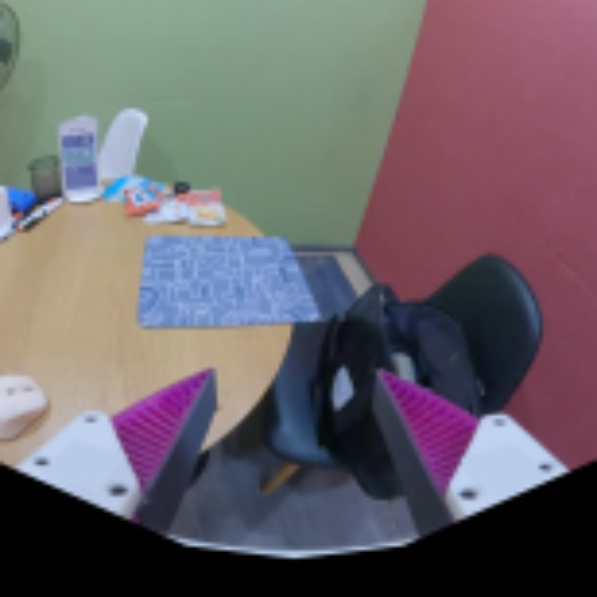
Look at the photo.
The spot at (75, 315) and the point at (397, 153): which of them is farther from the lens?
the point at (397, 153)
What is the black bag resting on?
A dark chair
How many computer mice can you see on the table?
You can see one computer mouse on the table.
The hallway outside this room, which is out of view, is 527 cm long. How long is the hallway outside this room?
527 cm
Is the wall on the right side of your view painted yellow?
No, the wall on the right is red, not yellow.
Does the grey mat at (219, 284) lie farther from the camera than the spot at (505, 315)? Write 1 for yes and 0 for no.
0
